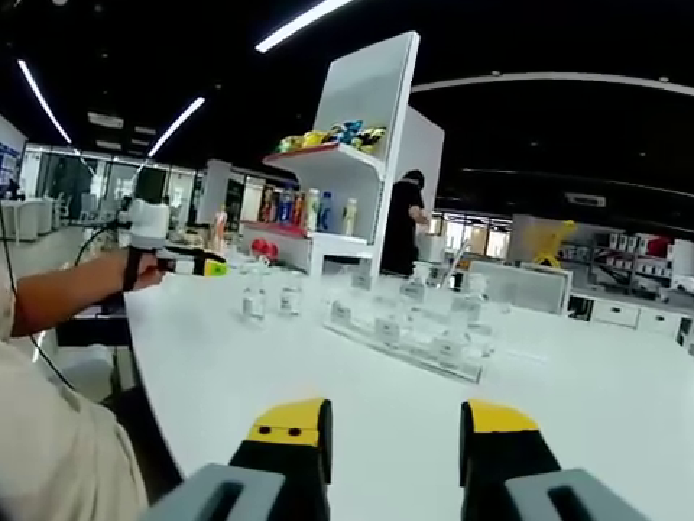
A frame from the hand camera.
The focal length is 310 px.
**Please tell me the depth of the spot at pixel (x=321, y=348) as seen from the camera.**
19.2 in

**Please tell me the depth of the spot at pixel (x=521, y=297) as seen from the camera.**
44.0 in

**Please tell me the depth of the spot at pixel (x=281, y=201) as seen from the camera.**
55.1 in

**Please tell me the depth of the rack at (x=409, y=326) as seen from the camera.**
19.4 in

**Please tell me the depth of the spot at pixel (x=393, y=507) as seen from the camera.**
6.8 in

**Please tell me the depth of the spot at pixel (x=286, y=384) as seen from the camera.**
13.9 in

